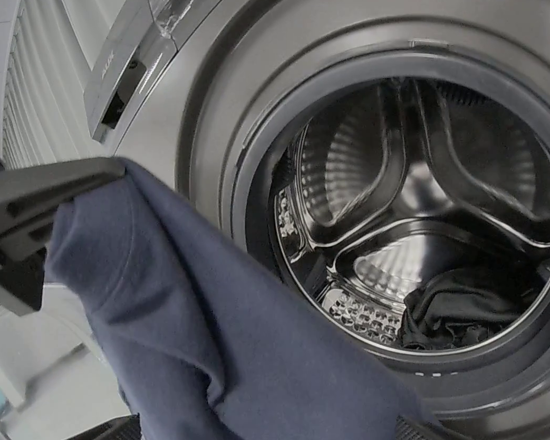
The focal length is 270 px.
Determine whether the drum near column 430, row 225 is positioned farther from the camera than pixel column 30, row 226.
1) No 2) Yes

2) Yes

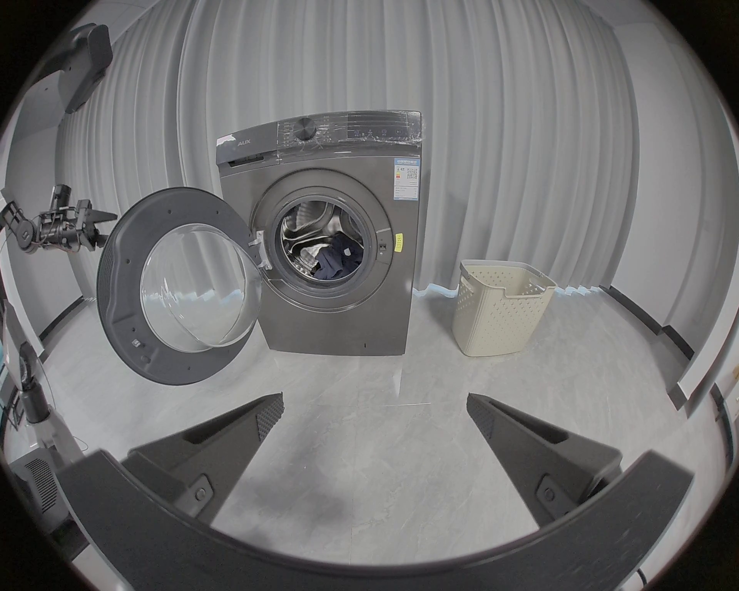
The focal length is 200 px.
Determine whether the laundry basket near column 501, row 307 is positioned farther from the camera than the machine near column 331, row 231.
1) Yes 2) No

2) No

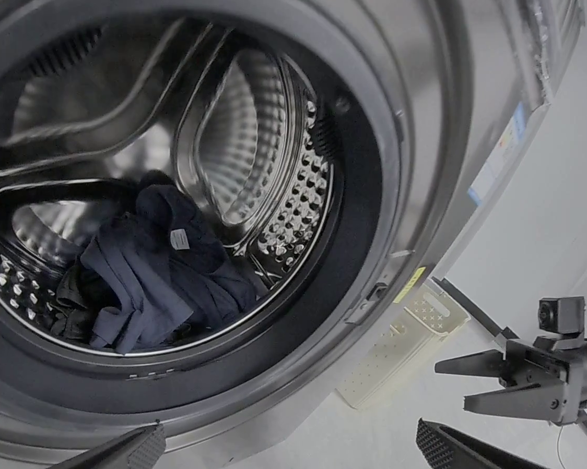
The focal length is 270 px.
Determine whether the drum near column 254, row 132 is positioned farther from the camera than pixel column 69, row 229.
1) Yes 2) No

1) Yes

